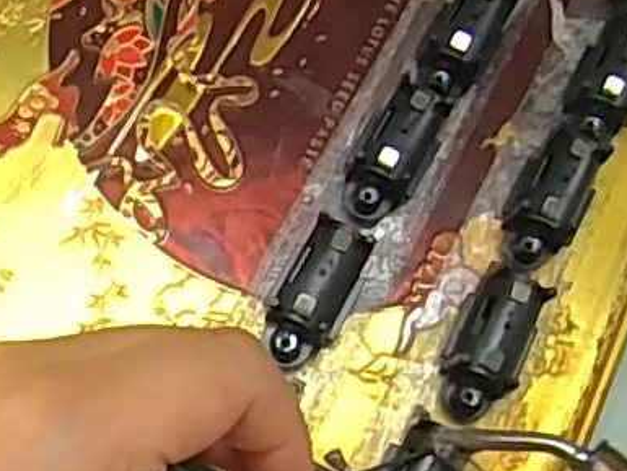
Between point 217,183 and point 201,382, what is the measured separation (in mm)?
82

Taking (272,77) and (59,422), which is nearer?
(59,422)

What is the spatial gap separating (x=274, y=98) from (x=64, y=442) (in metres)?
0.118

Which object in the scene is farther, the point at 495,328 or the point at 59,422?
the point at 495,328

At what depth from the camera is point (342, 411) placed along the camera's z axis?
21.3 cm

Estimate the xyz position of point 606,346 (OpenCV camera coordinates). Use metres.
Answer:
(0.069, 0.026, 0.225)

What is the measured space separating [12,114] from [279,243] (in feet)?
0.240

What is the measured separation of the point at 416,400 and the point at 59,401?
92mm

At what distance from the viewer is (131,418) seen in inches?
5.87

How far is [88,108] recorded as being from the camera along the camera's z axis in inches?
9.15

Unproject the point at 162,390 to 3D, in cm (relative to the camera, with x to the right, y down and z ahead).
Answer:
(-2.5, 2.5, 15.3)

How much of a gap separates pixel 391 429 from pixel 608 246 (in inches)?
2.81

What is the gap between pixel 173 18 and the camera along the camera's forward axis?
0.242 metres

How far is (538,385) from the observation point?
221mm

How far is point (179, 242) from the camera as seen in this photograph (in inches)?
8.81

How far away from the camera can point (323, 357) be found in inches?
8.55

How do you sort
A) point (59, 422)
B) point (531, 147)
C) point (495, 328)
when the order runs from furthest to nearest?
point (531, 147) > point (495, 328) > point (59, 422)

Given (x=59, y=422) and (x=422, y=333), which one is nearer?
(x=59, y=422)

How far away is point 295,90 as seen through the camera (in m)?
0.238

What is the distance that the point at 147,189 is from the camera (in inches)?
8.93

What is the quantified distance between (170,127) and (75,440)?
10.5cm

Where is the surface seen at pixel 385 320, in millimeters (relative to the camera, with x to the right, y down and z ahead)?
(17, 20, 221)

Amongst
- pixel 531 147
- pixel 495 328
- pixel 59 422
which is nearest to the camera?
pixel 59 422
